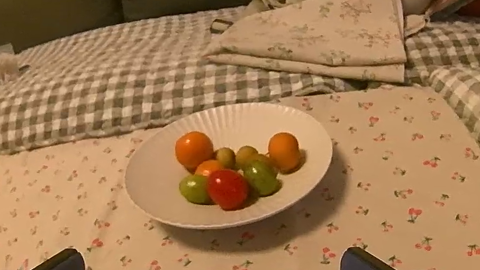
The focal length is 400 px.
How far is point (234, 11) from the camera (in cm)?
90.3
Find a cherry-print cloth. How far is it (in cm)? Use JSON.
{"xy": [411, 190], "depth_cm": 33.8}
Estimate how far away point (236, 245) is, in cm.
34.5
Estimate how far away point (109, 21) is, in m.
1.05
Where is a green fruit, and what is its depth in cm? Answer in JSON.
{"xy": [261, 176], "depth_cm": 36.4}
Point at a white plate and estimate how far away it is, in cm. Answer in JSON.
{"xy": [155, 173], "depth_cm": 42.4}
